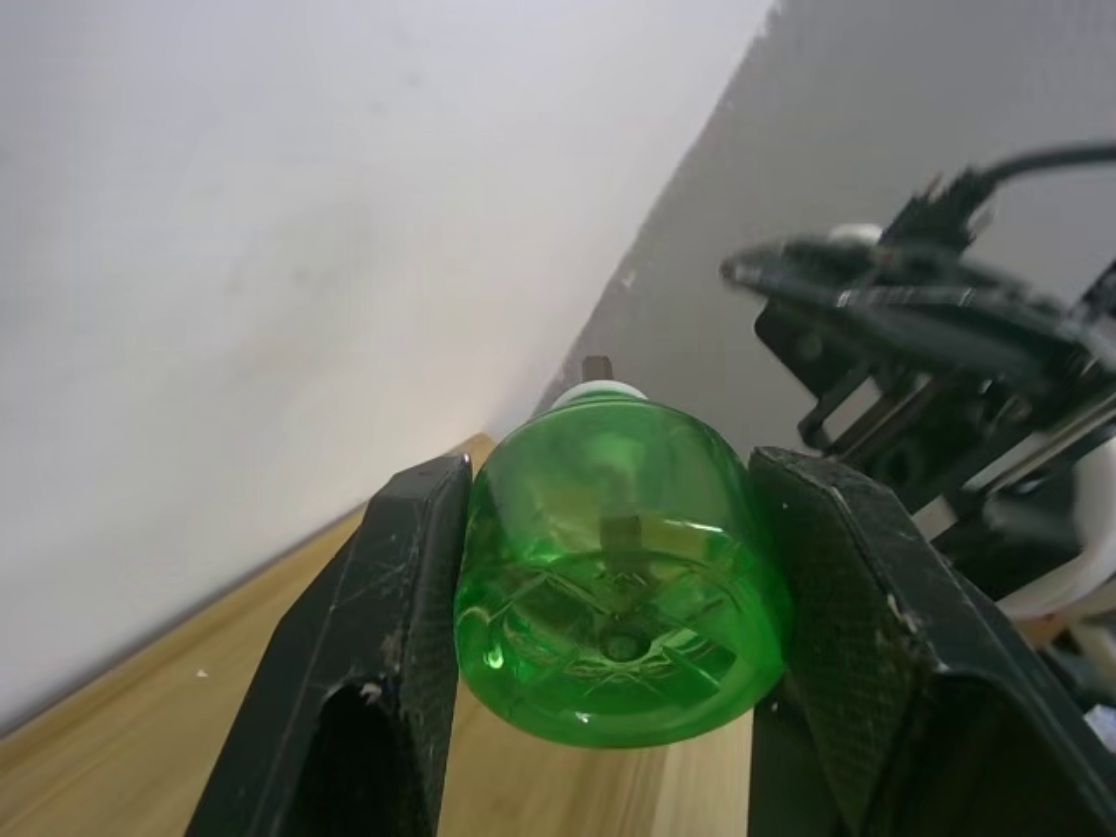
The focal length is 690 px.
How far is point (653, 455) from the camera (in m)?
0.087
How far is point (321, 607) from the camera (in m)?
0.066
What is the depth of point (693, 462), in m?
0.088
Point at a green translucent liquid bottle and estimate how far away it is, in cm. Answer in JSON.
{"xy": [621, 609], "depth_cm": 8.2}
